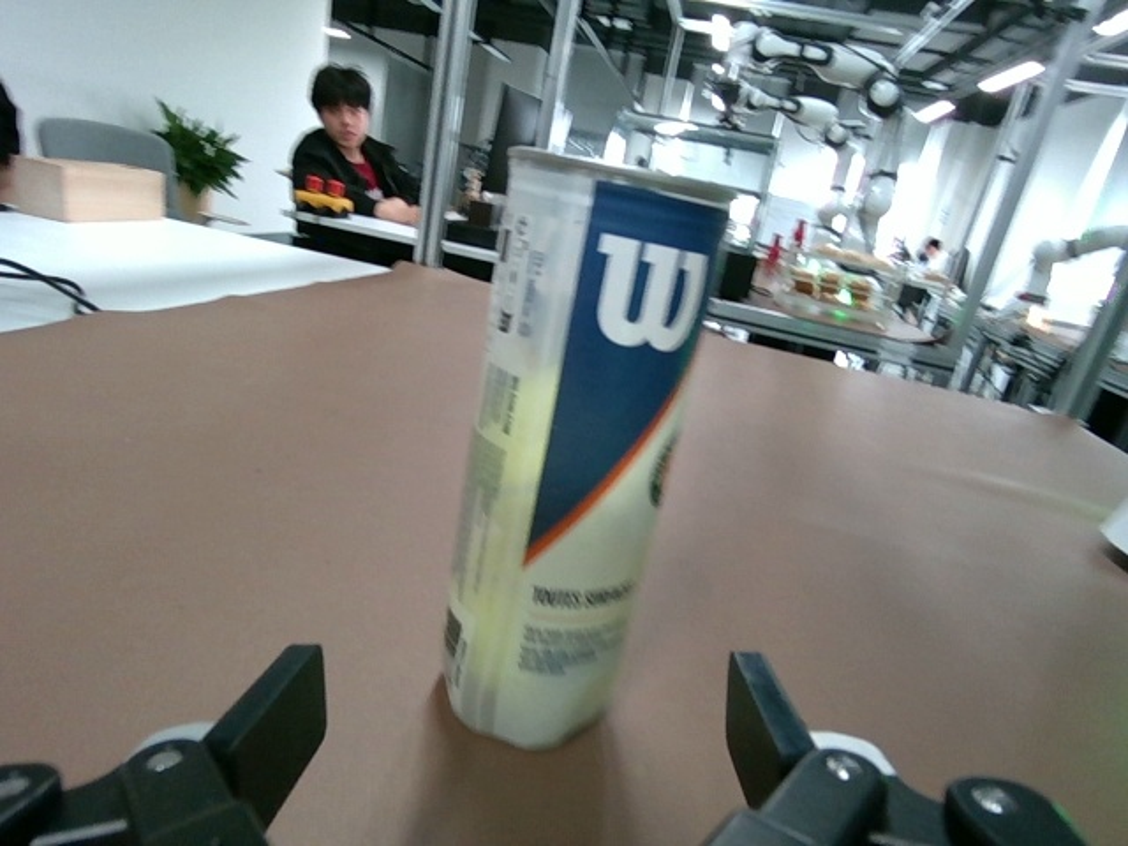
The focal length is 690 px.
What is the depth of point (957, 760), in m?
0.30
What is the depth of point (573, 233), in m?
0.19
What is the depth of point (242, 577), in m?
0.33
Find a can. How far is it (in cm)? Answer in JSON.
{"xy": [582, 443], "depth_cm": 21.4}
